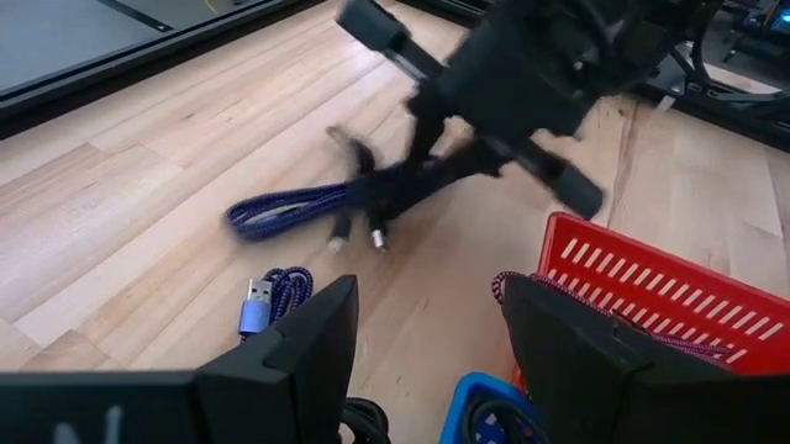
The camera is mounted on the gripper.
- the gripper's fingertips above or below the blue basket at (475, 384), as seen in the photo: above
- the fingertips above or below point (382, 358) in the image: above
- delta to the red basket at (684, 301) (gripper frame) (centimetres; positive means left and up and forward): [-15, -6, 10]
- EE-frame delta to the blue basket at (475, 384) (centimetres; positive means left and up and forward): [-2, -5, 2]
